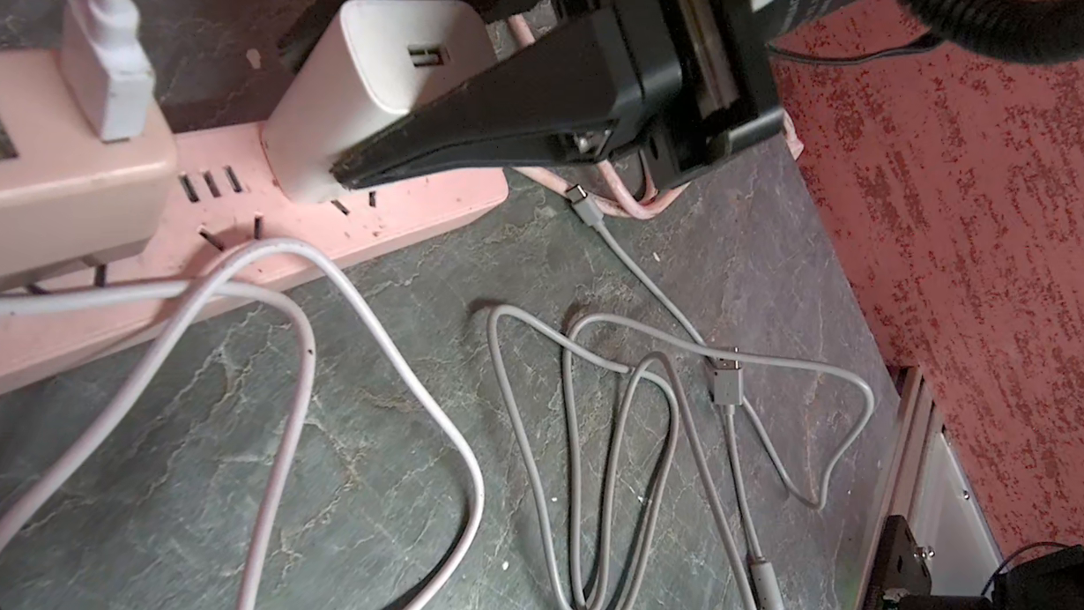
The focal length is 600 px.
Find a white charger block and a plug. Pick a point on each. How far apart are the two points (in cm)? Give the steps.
White charger block: pixel (396, 50), depth ≈ 14.5 cm
Plug: pixel (32, 200), depth ≈ 10.4 cm
Gap in the image plane ≈ 7.2 cm
Depth gap = 14.5 − 10.4 = 4.1 cm
Straight-line distance = √(gap in the image plane² + depth gap²) = √(7.2² + 4.1²) = 8.3 cm
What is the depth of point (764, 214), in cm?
47.5
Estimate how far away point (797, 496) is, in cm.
40.7
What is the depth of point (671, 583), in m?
0.30
